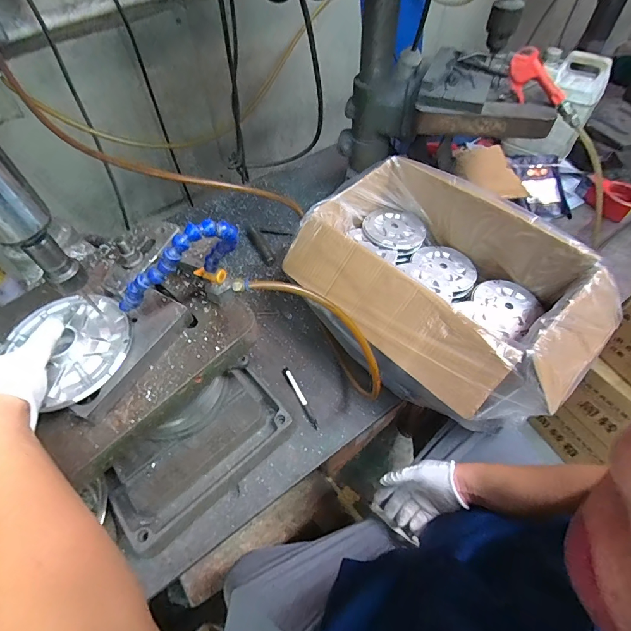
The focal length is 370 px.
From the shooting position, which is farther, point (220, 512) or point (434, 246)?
point (434, 246)

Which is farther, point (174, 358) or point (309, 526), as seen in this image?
point (309, 526)

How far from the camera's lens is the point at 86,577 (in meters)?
0.241

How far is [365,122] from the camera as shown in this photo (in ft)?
2.732

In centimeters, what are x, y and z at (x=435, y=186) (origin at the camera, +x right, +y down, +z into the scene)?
(24.8, -26.4, 75.3)

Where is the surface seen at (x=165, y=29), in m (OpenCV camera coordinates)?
(-0.359, -0.688, 0.881)

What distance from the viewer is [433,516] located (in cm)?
57.1

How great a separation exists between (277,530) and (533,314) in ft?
2.533

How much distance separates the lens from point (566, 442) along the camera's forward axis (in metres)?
1.167

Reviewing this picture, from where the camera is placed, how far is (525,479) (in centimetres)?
48.7

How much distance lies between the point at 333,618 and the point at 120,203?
44.16 inches

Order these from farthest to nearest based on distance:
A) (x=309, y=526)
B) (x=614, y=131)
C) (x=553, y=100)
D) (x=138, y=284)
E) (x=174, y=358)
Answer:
(x=614, y=131) → (x=309, y=526) → (x=553, y=100) → (x=174, y=358) → (x=138, y=284)

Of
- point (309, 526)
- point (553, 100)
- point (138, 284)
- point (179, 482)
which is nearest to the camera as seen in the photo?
point (138, 284)

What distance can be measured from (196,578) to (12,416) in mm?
673

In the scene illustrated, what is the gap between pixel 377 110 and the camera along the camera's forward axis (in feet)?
2.599

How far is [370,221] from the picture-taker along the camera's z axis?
82.3 centimetres

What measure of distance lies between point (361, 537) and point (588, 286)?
531 mm

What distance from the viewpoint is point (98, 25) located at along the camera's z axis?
2.557 ft

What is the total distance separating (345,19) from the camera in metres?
1.070

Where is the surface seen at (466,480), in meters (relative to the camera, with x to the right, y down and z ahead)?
(0.223, 0.243, 0.540)

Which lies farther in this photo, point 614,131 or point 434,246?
point 614,131

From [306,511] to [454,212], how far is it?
2.738ft

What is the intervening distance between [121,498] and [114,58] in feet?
3.055
